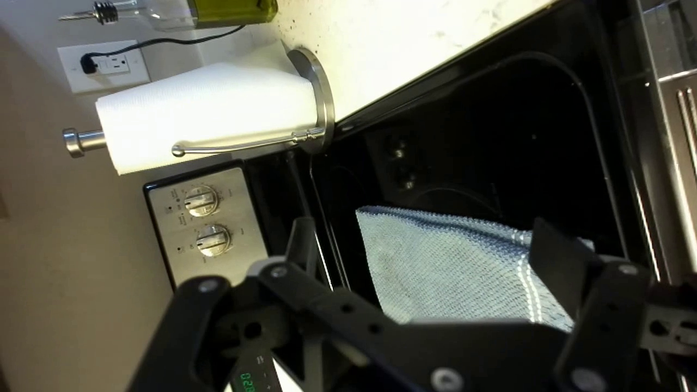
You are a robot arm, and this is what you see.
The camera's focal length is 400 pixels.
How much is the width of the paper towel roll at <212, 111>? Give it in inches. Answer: Around 4.7 in, I'd say.
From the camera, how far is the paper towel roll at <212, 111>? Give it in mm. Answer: Roughly 548 mm.
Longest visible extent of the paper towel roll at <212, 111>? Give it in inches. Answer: Maybe 11.6 in.
